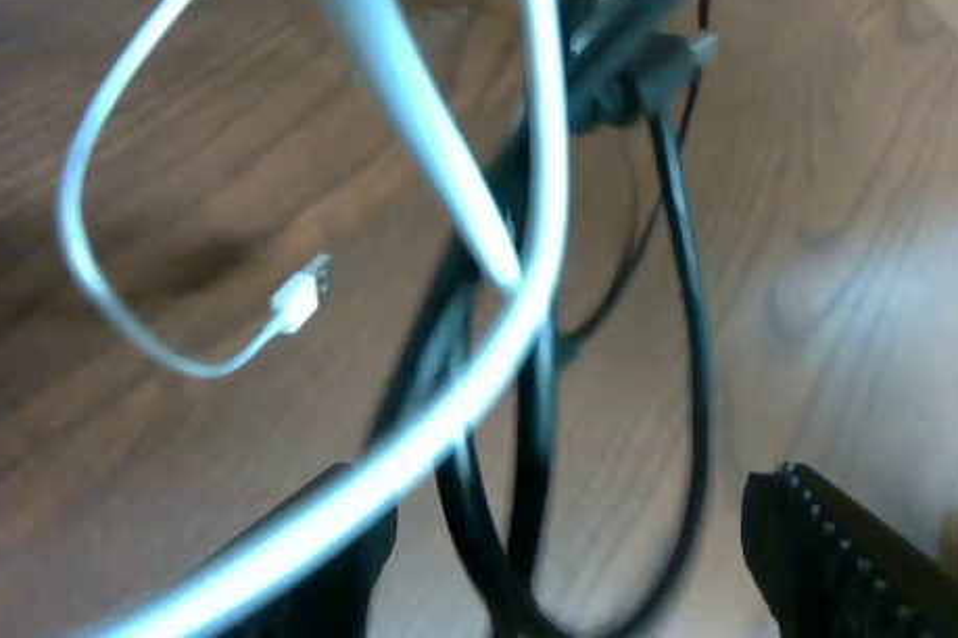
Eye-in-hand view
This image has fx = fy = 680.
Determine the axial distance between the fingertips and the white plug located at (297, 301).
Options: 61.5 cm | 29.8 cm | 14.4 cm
14.4 cm
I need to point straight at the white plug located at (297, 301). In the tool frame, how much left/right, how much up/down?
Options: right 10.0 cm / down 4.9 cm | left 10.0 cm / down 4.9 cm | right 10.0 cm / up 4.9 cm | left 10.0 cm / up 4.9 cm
left 10.0 cm / down 4.9 cm
